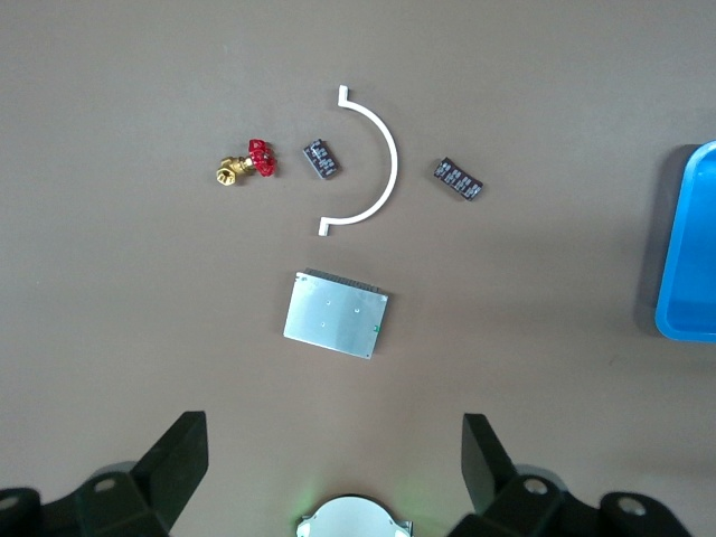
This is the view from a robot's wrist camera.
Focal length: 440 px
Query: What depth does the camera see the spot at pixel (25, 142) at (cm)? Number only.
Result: 62.2
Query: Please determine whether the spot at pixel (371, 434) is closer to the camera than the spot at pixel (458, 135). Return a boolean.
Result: false
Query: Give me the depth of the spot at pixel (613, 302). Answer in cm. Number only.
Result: 61.5
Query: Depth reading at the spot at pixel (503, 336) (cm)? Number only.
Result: 63.6
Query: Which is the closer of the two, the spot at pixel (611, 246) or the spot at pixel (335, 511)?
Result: spot at pixel (611, 246)
